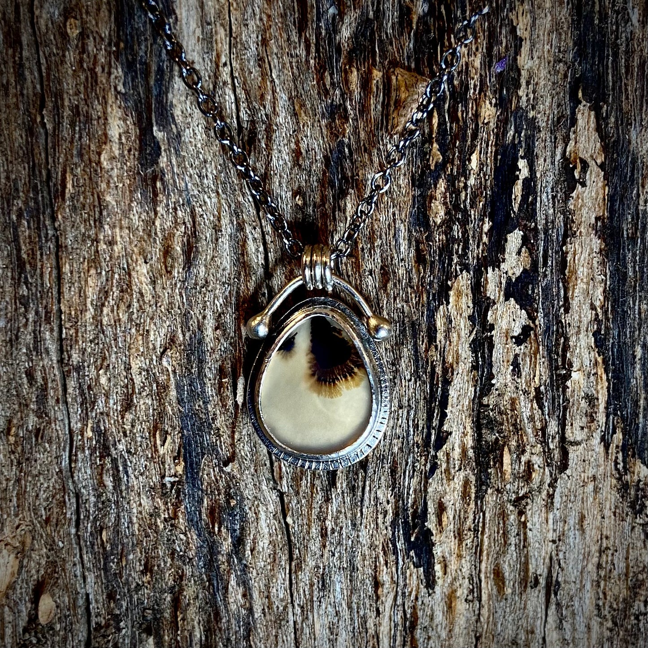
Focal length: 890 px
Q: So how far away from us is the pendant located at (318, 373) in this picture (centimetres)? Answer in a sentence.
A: The camera sees the pendant located at (318, 373) at a depth of 14.3 cm.
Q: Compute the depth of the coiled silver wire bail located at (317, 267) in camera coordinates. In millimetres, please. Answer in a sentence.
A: The z-distance from the camera to the coiled silver wire bail located at (317, 267) is 139 mm.
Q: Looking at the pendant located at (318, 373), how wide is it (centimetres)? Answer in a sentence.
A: The estimated width of the pendant located at (318, 373) is 2.2 cm.
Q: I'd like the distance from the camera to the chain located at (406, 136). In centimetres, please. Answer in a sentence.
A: Relative to the camera, the chain located at (406, 136) sits at a depth of 14.1 cm.
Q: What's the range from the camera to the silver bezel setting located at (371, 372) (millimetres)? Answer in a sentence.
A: The silver bezel setting located at (371, 372) is at a depth of 142 mm.
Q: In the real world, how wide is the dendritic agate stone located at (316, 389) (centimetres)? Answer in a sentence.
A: To fit around the dendritic agate stone located at (316, 389), the fingers should spread 1.8 cm.
